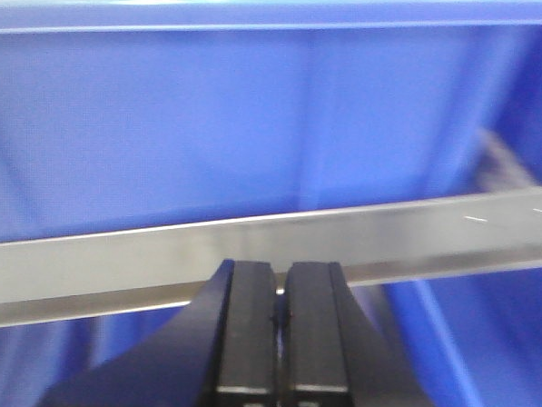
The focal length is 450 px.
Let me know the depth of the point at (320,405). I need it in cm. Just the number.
7.3
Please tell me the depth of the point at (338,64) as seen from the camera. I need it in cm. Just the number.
24.3
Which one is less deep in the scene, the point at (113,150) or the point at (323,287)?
point at (323,287)
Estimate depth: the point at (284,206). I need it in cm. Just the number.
31.4
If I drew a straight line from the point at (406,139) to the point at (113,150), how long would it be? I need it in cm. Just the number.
18.4
